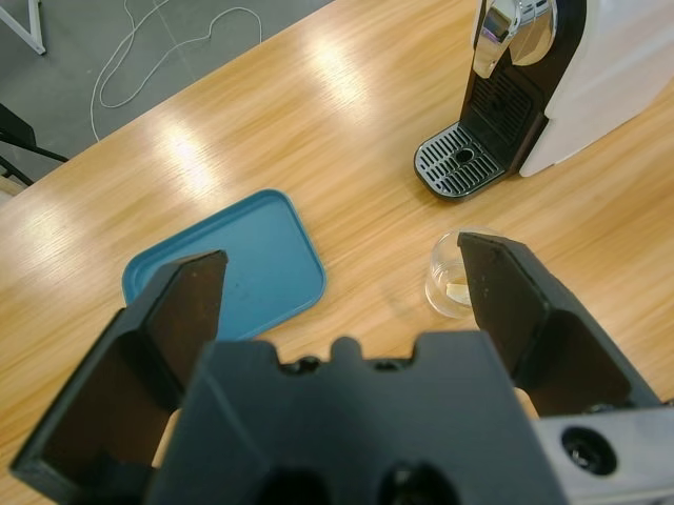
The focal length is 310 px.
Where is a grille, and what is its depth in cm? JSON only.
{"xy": [453, 163], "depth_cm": 35.3}
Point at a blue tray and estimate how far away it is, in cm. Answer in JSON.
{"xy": [275, 276], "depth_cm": 37.5}
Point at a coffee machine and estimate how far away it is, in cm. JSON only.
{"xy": [565, 68], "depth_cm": 21.6}
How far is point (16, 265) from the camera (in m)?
0.45
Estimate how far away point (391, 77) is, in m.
0.43
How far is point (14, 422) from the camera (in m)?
0.38
